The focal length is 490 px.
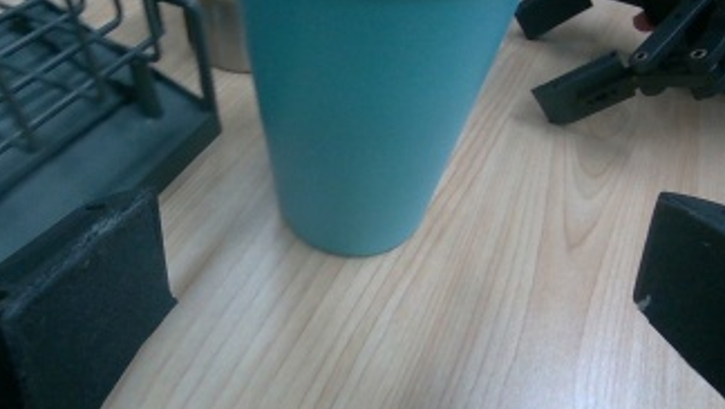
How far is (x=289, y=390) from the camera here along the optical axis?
148mm

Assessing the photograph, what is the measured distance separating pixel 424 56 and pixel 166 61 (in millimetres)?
188

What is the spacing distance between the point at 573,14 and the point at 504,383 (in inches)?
8.97

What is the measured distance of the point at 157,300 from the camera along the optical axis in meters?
0.084

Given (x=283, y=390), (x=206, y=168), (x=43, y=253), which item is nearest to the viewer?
(x=43, y=253)

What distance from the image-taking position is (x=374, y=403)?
14.8cm

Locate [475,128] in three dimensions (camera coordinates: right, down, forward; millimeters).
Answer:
(55, -37, 237)

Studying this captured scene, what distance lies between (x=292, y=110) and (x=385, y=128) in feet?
0.084

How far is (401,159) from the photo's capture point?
0.458 feet

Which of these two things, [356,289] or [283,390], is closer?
[283,390]

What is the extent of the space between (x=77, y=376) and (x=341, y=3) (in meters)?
0.081

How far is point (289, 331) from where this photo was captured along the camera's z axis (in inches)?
6.32

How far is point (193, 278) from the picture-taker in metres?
0.170

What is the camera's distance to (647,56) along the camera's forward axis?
0.202m

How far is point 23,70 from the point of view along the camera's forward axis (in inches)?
7.17

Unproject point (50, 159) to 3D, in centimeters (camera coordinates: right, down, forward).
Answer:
(-11.1, -1.6, 17.0)

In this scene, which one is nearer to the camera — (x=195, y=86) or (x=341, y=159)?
(x=341, y=159)

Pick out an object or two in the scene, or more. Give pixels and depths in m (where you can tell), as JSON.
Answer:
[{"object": "wire basket", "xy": [16, 115]}, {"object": "cup", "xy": [381, 81], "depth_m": 0.114}]
